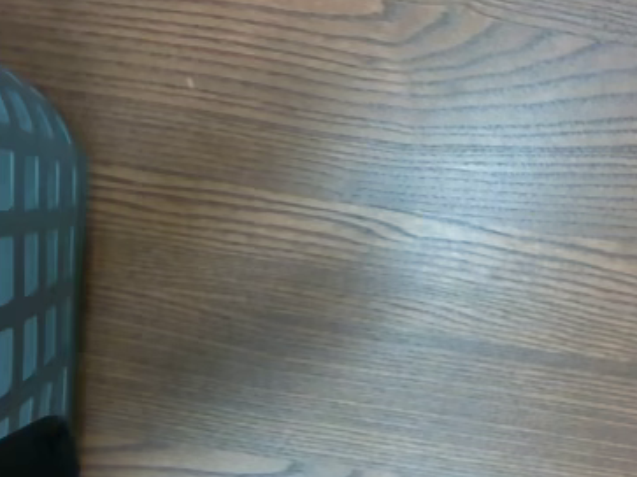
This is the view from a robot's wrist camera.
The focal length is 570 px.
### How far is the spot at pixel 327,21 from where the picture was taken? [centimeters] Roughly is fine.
Depth: 33 centimeters.

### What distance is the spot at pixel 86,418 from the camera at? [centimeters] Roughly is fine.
The depth is 35 centimeters.

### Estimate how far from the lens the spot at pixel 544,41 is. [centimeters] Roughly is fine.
Somewhere near 33 centimeters.

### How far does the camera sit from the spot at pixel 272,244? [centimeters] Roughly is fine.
Depth: 34 centimeters.

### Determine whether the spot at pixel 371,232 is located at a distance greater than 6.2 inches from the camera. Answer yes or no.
yes

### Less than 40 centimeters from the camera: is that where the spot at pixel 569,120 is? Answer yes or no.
yes

